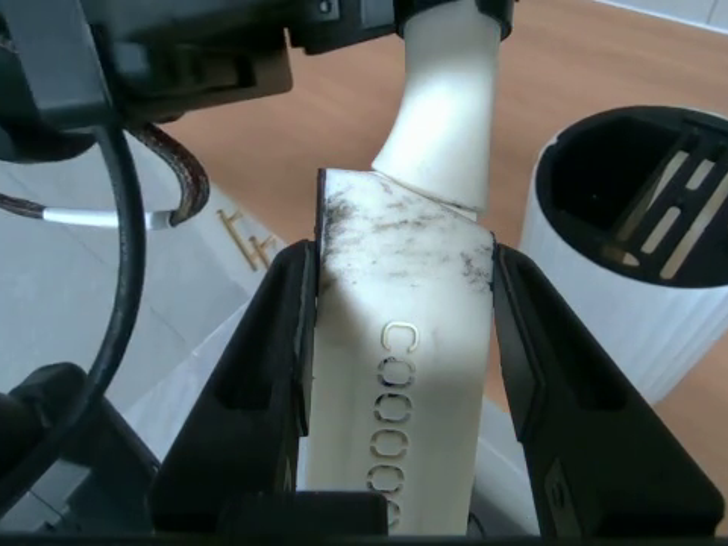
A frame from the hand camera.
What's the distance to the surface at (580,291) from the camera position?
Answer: 26.8 cm.
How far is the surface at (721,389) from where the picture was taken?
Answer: 39.5 cm.
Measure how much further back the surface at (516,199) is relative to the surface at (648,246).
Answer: 26.5 cm.
